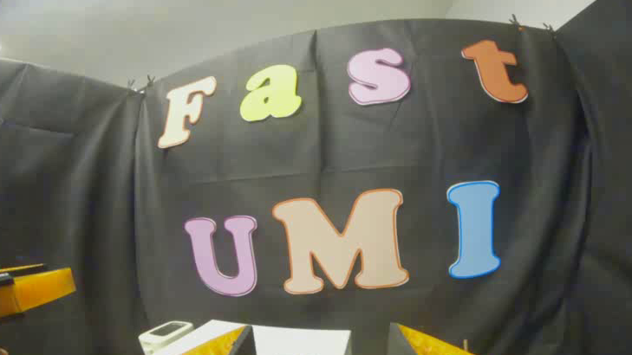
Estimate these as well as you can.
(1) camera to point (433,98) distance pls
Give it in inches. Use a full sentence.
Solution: Point (433,98) is at a depth of 29.4 in.
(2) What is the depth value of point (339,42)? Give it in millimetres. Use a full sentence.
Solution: Seen from the camera, point (339,42) lies at a depth of 864 mm.
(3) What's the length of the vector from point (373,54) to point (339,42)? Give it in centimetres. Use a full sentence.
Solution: Taking depth into account, point (373,54) and point (339,42) are 13.3 cm apart.
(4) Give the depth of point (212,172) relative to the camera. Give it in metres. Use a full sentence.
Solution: Point (212,172) sits 0.899 m from the camera.
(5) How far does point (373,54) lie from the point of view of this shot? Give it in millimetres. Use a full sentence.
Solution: Point (373,54) appears at a camera distance of 822 mm.
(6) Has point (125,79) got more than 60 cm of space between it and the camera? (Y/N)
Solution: Y
